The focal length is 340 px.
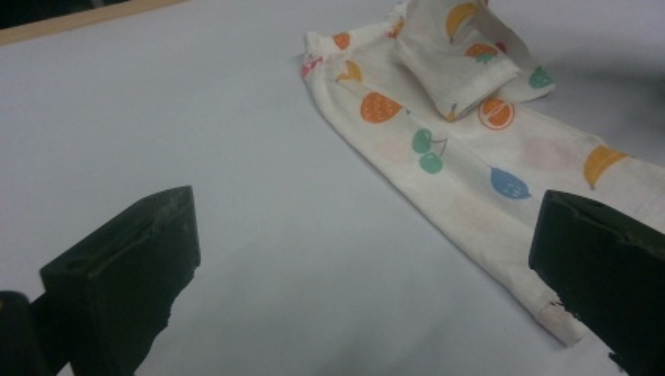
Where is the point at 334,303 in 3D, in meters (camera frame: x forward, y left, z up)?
(0.158, -0.001, -0.053)

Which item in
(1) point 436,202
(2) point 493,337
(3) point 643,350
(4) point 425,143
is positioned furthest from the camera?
(4) point 425,143

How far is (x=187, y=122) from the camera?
0.240 m

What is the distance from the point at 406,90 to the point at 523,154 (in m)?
0.098

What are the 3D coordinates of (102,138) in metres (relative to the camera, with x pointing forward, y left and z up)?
(0.228, 0.155, 0.034)

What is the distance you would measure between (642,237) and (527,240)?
12.6 cm

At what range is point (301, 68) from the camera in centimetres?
28.8

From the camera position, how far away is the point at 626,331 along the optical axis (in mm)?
65

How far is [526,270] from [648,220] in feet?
0.286

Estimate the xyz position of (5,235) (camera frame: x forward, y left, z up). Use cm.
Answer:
(17.8, 17.2, -2.5)

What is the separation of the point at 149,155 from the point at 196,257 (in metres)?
0.163

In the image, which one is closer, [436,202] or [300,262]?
[300,262]

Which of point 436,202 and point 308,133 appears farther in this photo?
point 308,133

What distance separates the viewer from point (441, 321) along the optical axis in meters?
0.153

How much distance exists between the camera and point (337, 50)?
0.949 feet

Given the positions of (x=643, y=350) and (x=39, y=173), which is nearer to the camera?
(x=643, y=350)

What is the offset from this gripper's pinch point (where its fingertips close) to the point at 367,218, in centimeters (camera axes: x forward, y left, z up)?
(7.7, -1.0, -1.5)

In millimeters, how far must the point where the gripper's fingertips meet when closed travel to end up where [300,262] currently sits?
74

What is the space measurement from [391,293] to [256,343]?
0.212 ft

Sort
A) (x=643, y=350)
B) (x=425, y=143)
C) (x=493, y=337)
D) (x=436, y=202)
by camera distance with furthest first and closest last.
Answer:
(x=425, y=143) → (x=436, y=202) → (x=493, y=337) → (x=643, y=350)

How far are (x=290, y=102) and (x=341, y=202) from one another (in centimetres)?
10.1

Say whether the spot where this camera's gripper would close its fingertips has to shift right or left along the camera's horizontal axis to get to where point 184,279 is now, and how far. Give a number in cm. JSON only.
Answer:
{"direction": "left", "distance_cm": 4.4}

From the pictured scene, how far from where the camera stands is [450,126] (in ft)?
0.784

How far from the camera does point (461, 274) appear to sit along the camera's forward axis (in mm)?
168

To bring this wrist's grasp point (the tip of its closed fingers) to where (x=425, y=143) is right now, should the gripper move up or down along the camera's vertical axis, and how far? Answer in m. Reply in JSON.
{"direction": "up", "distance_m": 0.032}

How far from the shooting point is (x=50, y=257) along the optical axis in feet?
0.558

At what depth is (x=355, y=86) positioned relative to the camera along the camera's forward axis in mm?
253
